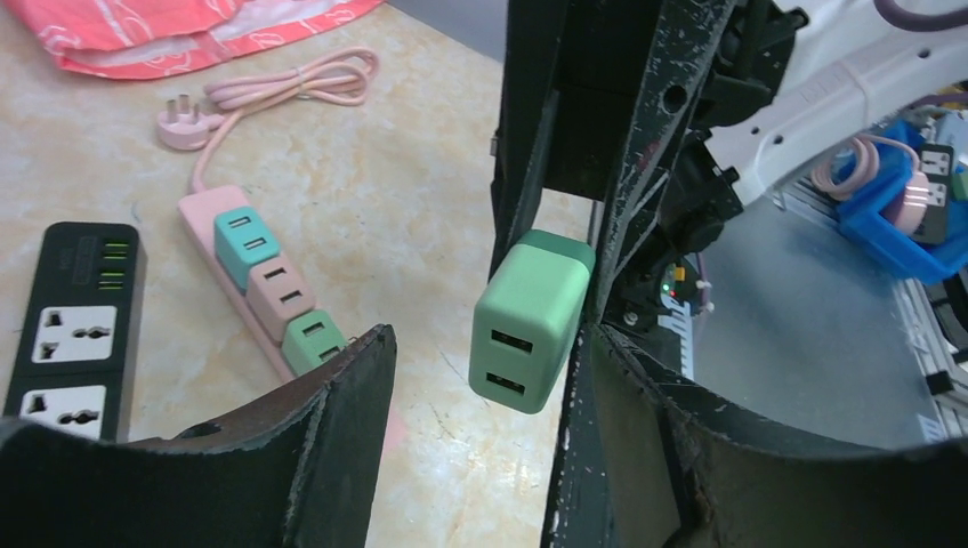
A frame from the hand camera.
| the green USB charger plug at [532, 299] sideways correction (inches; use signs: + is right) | 0.4 |
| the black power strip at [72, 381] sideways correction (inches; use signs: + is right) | -9.0 |
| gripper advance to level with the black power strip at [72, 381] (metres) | 0.045 |
